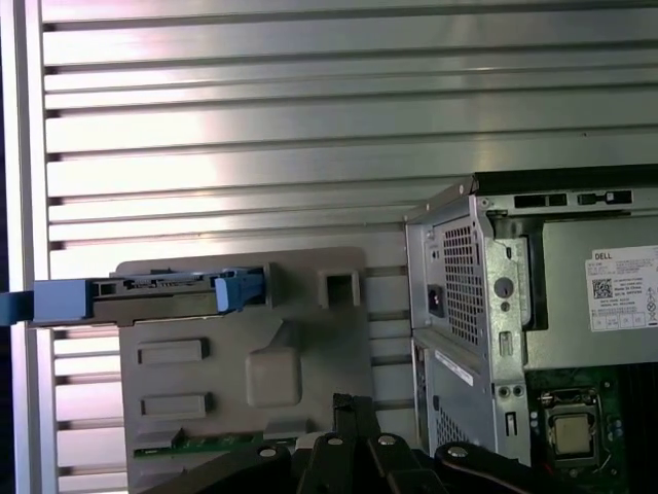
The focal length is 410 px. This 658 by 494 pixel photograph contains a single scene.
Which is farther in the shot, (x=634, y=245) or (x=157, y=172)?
(x=157, y=172)

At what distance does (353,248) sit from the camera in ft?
1.185

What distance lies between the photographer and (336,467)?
93mm

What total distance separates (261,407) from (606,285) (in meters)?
0.192

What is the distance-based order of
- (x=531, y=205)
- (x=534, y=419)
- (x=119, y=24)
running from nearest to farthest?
1. (x=531, y=205)
2. (x=534, y=419)
3. (x=119, y=24)

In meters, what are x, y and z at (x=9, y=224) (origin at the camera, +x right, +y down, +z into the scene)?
(-0.285, -0.024, 0.358)

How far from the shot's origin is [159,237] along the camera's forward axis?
36.2 cm

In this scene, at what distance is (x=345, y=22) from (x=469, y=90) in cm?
13.0

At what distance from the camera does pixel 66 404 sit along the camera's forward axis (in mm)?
355

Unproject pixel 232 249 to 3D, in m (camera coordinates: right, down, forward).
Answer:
(-0.086, -0.002, 0.363)

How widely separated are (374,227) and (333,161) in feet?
0.233

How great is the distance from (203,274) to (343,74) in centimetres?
24.7

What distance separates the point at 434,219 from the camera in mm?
303

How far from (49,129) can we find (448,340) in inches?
15.26

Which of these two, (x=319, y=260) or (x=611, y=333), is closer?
(x=611, y=333)

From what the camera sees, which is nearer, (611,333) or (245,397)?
(611,333)

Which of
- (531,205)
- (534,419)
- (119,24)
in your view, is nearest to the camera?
(531,205)

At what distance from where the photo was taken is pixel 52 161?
14.34 inches

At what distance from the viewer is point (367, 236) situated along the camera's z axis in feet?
1.202

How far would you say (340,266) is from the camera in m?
0.359

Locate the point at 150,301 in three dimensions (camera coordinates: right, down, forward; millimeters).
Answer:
(-91, 25, 207)

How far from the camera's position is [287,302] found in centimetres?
35.7

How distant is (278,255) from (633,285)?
25.4 cm
